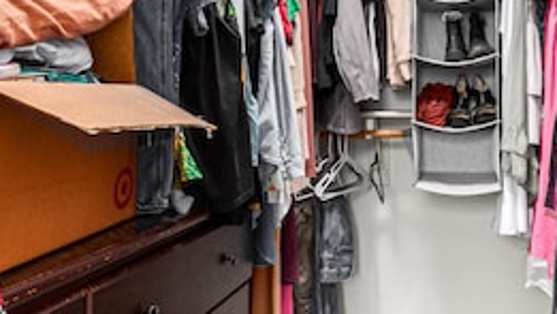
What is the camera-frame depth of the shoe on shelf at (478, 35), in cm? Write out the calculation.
Edge pixels: (476, 10), (478, 57)
True span parallel to the image plane ~ 18.9 cm
Span in the image = sqrt((478 - 476)**2 + (57 - 10)**2) = 47 px
Focal length ~ 590 px
Distance = focal length * true span / span in the image = 590 * 18.9 / 47 = 237.3 cm
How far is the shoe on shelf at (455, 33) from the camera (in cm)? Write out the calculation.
Edge pixels: (453, 10), (455, 62)
True span parallel to the image plane ~ 20.8 cm
Span in the image = sqrt((455 - 453)**2 + (62 - 10)**2) = 52 px
Distance = focal length * true span / span in the image = 590 * 20.8 / 52 = 236.0 cm
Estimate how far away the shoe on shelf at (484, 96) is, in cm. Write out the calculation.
Edge pixels: (481, 75), (484, 124)
True span parallel to the image plane ~ 19.4 cm
Span in the image = sqrt((484 - 481)**2 + (124 - 75)**2) = 49 px
Distance = focal length * true span / span in the image = 590 * 19.4 / 49 = 233.6 cm
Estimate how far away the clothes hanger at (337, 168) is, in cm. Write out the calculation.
Edge pixels: (334, 136), (334, 199)
True span parallel to the image plane ~ 26.0 cm
Span in the image = 199 - 136 = 63 px
Distance = focal length * true span / span in the image = 590 * 26.0 / 63 = 243.5 cm
